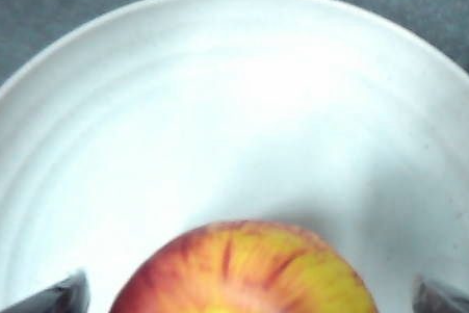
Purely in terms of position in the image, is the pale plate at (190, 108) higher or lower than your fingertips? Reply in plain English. The pale plate at (190, 108) is higher in the image.
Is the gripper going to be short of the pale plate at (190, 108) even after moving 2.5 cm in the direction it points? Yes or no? Yes.
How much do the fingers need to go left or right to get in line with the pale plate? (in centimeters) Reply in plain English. Seen from the wrist camera, the pale plate is offset from the fingertips by 2.3 cm left.
